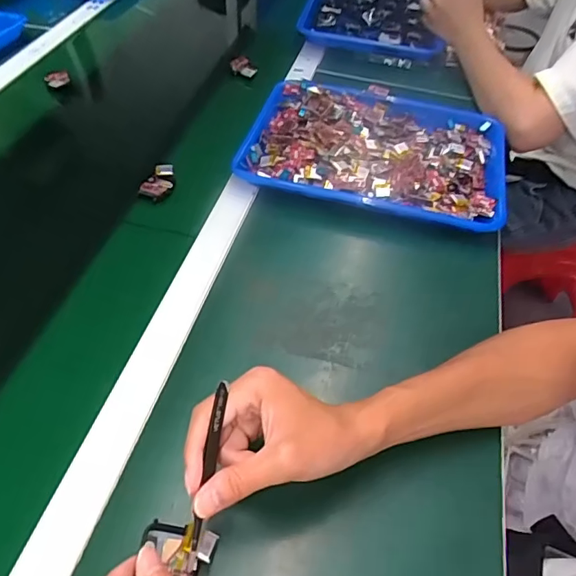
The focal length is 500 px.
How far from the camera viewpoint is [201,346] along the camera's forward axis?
473 millimetres

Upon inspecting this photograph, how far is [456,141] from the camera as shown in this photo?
0.683 meters

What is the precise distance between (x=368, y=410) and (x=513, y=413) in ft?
0.452

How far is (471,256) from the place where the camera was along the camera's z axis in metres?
0.574

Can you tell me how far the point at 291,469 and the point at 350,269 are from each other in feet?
0.894

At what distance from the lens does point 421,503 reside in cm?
39.8

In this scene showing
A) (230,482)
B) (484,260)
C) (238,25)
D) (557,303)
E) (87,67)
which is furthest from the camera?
(87,67)

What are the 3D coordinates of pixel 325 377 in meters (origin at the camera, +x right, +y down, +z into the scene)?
(0.035, 0.083, 0.465)

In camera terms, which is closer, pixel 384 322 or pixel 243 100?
pixel 384 322

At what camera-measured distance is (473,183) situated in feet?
2.098

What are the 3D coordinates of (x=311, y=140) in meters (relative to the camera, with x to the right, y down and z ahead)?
(0.031, -0.190, 0.647)

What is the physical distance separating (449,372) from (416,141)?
389 mm

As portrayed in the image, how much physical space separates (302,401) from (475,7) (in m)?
0.764

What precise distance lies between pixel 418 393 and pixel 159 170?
42.4 cm

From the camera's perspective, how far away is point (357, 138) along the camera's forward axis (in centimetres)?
67.2

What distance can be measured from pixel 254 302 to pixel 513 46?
181.8cm

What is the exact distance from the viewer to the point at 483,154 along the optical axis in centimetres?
67.2

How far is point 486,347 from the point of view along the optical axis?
43.2cm

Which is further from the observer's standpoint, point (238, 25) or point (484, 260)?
point (238, 25)

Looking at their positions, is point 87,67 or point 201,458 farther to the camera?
point 87,67

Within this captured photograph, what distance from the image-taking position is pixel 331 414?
35.0cm

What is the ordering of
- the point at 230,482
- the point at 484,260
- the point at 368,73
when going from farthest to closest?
the point at 368,73
the point at 484,260
the point at 230,482

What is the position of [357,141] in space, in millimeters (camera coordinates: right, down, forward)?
(92, -196, 671)
